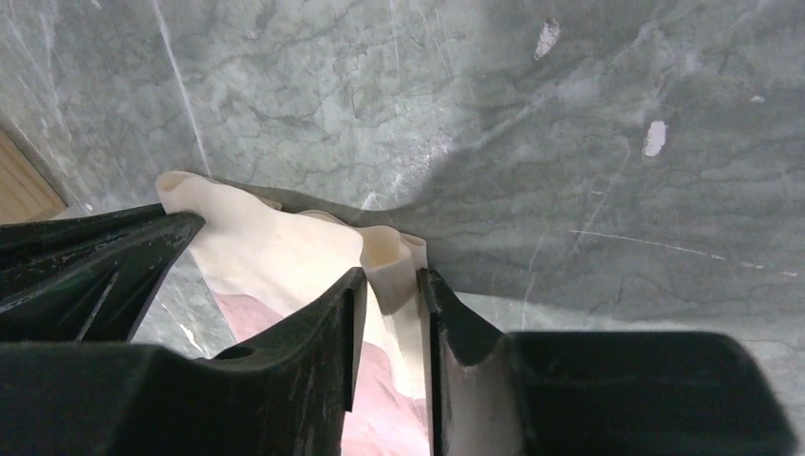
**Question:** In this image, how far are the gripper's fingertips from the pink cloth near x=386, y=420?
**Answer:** 13.8 cm

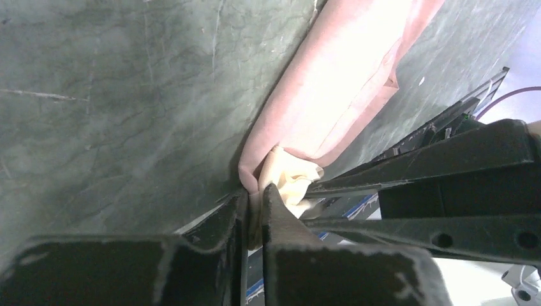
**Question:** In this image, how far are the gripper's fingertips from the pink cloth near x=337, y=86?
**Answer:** 7.1 cm

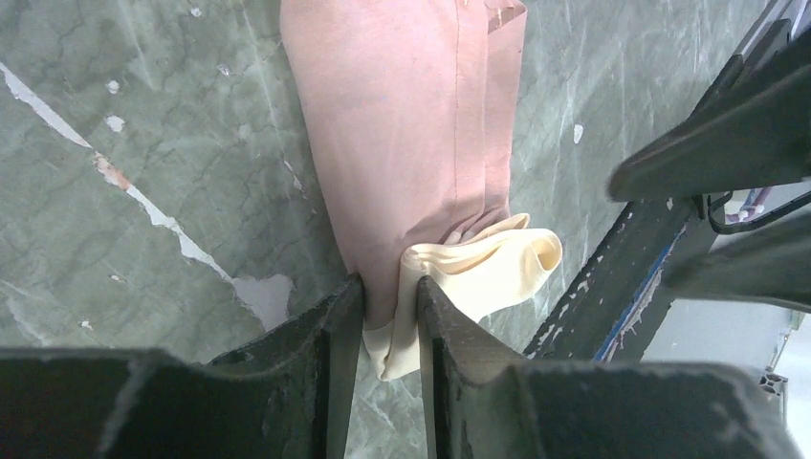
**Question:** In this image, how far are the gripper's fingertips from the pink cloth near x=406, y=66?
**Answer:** 7.4 cm

